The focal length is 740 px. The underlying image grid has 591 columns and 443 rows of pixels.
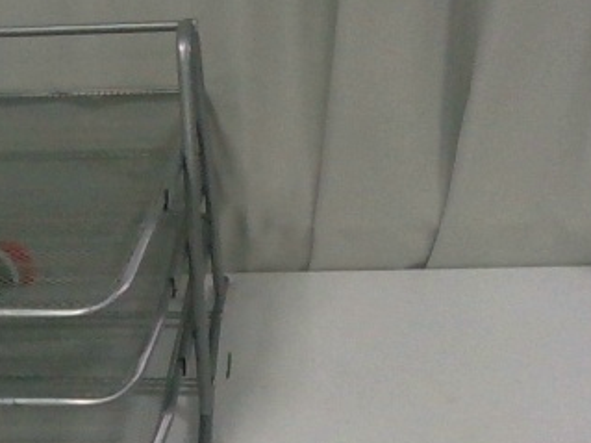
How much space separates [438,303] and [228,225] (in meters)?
0.20

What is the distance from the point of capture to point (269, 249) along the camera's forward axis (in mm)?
696

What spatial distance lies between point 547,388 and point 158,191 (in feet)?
1.09

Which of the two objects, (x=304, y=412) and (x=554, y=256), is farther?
(x=554, y=256)

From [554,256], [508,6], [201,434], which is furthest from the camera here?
[554,256]

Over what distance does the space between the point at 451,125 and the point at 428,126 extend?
0.065ft

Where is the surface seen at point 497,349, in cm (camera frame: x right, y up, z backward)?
(16.2, -10.4, -60.2)

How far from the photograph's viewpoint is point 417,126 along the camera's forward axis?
0.65 m

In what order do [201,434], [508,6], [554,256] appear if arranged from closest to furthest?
[201,434] → [508,6] → [554,256]

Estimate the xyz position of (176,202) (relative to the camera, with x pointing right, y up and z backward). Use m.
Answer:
(-0.079, 0.012, -0.492)

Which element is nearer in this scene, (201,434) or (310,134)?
(201,434)

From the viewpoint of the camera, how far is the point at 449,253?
0.71 meters

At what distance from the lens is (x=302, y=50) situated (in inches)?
24.25

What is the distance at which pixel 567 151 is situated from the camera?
2.194 feet

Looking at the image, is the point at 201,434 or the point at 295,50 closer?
the point at 201,434

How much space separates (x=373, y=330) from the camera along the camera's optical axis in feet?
2.03

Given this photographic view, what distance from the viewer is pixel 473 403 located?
1.767ft

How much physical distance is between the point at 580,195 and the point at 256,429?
1.224ft

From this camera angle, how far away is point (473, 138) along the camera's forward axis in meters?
0.65

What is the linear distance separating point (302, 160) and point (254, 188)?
49 mm

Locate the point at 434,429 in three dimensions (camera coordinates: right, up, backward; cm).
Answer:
(9.7, -14.5, -51.0)

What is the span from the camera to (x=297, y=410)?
1.711 feet

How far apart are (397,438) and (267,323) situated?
0.548 feet
